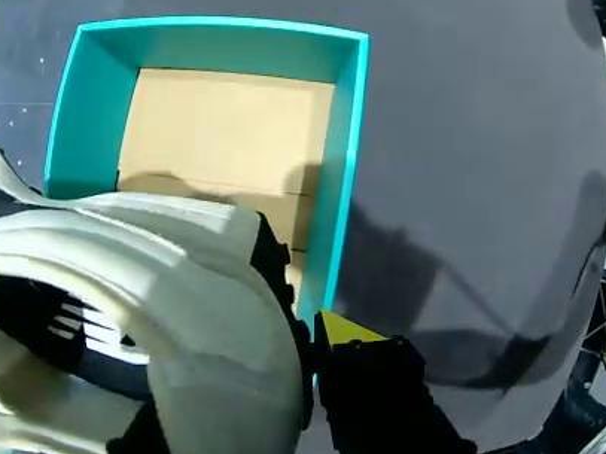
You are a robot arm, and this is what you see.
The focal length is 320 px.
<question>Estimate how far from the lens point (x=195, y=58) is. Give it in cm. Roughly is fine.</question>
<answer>Approx. 32 cm</answer>
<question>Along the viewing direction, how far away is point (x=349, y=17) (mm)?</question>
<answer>Approx. 359 mm</answer>
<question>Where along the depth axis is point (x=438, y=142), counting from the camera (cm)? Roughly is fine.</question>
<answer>Approx. 39 cm</answer>
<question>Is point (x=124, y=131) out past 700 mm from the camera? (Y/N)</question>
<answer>N</answer>
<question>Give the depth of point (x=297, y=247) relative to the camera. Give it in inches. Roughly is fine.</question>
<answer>Approx. 15 in</answer>
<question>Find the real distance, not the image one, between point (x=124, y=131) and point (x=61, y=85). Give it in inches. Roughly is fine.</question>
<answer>Approx. 5 in</answer>
